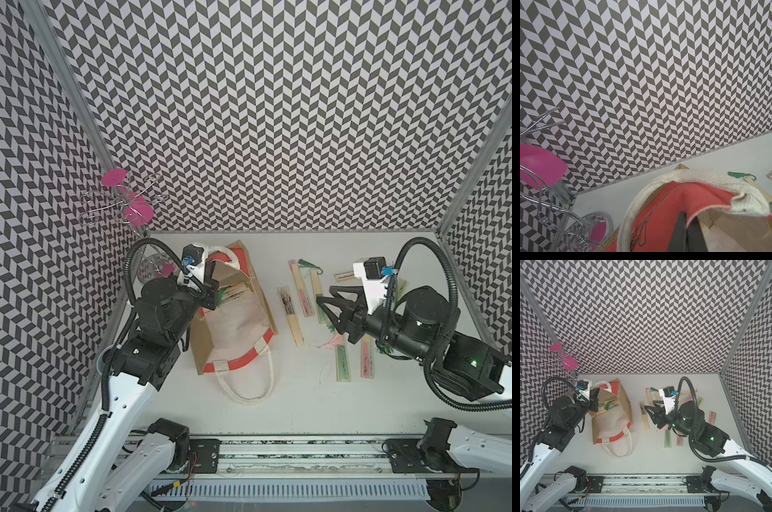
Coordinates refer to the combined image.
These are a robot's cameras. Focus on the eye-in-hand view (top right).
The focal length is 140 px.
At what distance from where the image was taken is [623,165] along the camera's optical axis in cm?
60.8

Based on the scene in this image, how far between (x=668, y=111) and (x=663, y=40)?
0.21m

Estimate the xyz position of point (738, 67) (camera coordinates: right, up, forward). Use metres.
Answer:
(0.338, 0.203, 0.466)

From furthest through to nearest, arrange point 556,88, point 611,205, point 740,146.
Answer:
point 740,146 > point 611,205 > point 556,88

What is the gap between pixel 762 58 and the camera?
0.45m

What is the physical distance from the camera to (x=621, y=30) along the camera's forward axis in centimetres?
41.6

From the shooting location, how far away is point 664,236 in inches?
2.81

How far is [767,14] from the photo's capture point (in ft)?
1.31

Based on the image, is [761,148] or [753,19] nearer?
[753,19]

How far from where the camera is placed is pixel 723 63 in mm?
458

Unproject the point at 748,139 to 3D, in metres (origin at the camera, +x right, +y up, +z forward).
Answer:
(0.506, -0.059, 0.601)

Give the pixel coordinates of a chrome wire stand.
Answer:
(522,196)

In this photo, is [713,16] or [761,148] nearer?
[713,16]

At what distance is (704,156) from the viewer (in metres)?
0.58

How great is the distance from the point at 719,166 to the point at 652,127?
0.30 meters

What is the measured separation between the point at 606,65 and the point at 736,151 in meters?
0.58

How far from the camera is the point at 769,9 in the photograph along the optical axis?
395 mm

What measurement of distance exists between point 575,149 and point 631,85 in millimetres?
292
